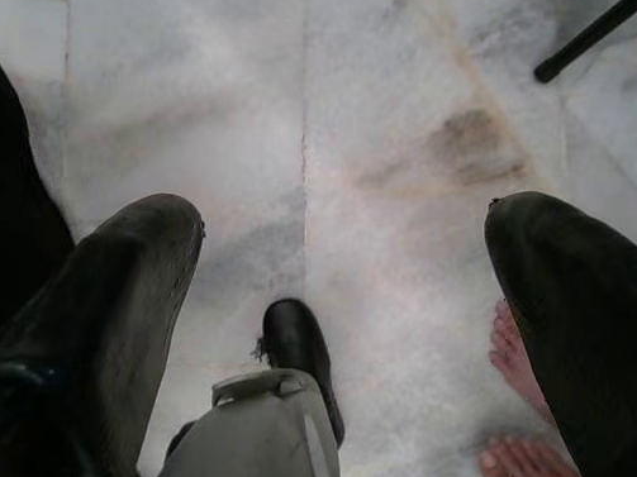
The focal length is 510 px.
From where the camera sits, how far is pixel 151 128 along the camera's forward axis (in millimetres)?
628

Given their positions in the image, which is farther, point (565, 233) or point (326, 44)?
point (326, 44)

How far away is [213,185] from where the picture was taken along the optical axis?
0.623m

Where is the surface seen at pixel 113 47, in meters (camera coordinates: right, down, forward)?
(-0.259, -0.241, 0.630)

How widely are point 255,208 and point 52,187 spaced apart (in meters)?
0.260

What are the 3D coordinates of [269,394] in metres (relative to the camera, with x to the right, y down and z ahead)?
(-0.030, 0.094, 0.306)

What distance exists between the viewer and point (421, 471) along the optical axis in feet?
2.032

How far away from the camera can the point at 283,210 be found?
619 millimetres

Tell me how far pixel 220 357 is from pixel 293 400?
334mm

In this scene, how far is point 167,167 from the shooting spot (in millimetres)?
626

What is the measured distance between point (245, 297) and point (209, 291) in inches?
1.75

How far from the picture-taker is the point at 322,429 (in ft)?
1.026

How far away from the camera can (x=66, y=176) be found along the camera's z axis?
630 mm

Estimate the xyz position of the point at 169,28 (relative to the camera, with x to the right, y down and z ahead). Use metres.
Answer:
(-0.188, -0.264, 0.630)

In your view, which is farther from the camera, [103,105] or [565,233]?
[103,105]

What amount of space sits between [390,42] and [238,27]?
0.190 metres

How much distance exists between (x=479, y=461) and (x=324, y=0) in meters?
0.593

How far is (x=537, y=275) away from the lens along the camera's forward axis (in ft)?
0.269

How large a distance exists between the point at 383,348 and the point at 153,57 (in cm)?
46.0

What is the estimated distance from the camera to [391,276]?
0.621m
